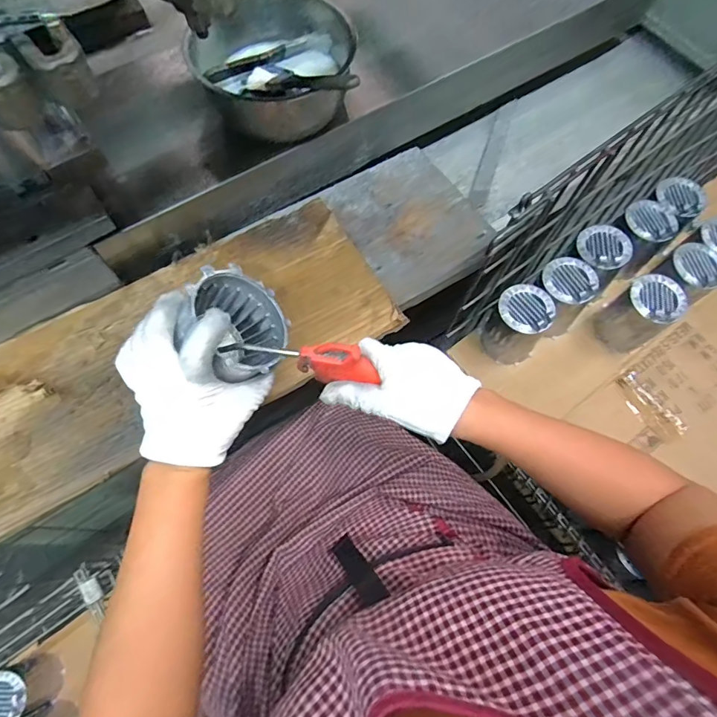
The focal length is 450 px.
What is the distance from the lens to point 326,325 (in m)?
0.521

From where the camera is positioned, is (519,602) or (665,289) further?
(665,289)

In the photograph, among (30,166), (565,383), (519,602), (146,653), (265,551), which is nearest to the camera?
(519,602)

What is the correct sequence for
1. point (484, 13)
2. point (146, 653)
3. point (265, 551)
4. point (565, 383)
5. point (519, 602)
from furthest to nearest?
point (565, 383)
point (484, 13)
point (265, 551)
point (146, 653)
point (519, 602)

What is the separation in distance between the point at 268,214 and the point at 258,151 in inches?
3.15

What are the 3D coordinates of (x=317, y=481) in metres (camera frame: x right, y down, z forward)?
(-0.057, 0.174, 0.629)

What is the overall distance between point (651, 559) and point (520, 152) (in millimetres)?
613

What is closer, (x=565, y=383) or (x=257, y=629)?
(x=257, y=629)

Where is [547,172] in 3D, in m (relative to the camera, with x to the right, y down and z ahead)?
(0.294, -0.288, 0.698)

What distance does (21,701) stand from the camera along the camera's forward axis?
0.723m

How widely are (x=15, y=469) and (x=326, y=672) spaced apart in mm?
376

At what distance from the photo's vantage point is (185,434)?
1.263ft

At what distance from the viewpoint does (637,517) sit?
0.355 m

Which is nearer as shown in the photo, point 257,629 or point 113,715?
point 113,715

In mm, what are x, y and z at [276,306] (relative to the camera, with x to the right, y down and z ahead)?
(-77, -49, 425)

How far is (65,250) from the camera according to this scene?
465mm

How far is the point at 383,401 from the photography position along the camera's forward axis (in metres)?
0.390

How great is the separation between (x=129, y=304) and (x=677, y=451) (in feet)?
2.749

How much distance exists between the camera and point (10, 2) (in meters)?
0.259

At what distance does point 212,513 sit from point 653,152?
0.847 m

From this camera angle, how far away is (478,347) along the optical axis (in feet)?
2.545

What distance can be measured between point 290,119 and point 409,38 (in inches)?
11.29

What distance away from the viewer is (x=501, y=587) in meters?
0.281
